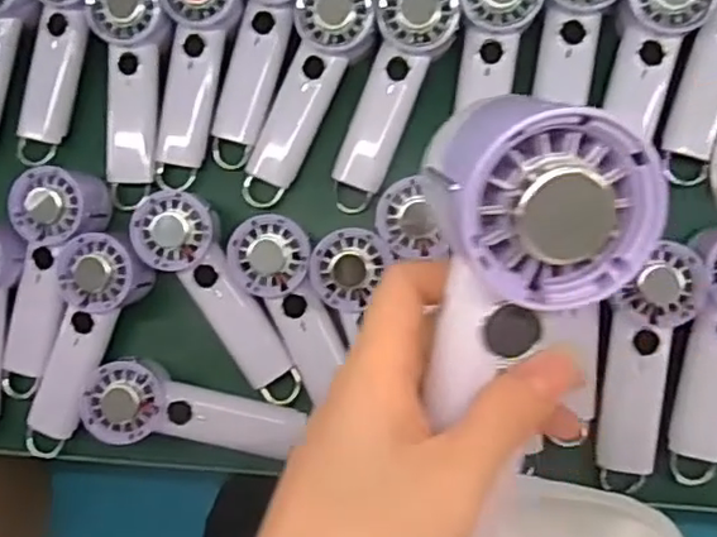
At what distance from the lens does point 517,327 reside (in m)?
0.258

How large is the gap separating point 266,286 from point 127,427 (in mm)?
156

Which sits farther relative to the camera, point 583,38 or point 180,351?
point 180,351

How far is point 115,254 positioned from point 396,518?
429 mm

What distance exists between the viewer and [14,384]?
0.623 meters

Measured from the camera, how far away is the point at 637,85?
0.595 meters

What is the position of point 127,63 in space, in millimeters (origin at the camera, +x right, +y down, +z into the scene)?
(-196, -173, 616)

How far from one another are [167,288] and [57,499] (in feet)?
3.227

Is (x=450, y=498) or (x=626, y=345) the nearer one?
(x=450, y=498)

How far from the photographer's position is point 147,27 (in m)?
0.605

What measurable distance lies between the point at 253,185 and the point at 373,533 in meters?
0.438

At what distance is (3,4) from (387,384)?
55.7 cm

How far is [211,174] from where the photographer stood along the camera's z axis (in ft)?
2.107

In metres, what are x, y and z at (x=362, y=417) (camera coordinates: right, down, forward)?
(0.001, 0.047, 0.237)

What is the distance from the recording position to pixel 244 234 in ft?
1.899

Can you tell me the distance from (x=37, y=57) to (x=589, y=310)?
19.94 inches

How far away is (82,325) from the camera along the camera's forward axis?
60.3 centimetres

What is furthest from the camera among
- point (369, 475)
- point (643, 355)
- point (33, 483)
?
point (33, 483)

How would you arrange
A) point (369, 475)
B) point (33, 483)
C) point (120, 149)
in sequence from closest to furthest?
point (369, 475) < point (120, 149) < point (33, 483)

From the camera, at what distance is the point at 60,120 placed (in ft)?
2.101

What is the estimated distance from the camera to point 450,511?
23.3cm

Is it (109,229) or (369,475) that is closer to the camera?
(369,475)

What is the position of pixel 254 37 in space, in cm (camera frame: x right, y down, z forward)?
(-8.8, -19.5, 62.3)
